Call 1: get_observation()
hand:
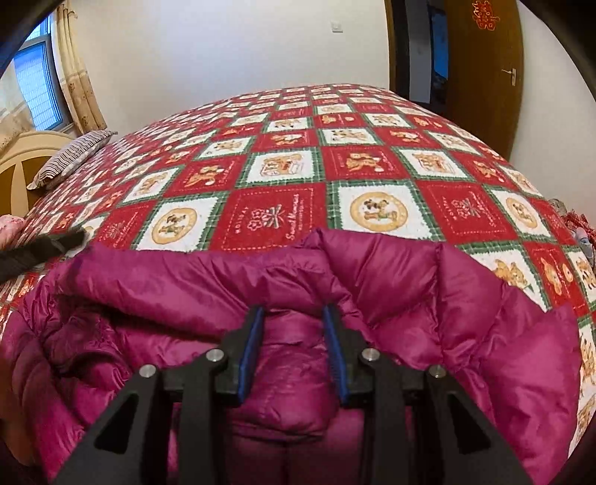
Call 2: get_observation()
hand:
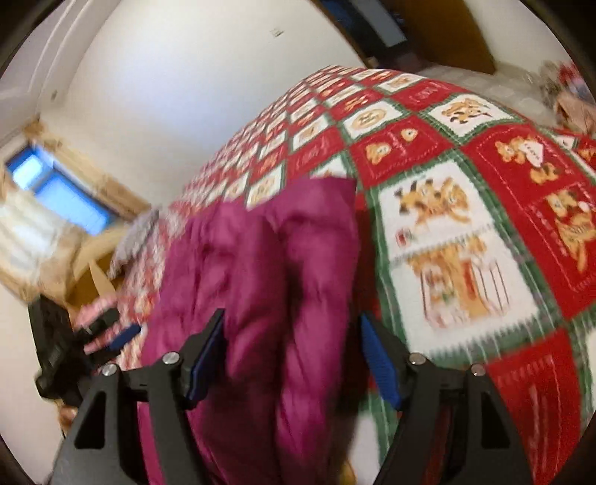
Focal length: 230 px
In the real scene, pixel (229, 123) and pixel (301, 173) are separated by 1.847 metres, point to point.
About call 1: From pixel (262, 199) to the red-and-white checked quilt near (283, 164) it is 0.068 metres.
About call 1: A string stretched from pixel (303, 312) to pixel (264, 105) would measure 0.611 metres.
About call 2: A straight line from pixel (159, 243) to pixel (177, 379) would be 0.881 metres long.
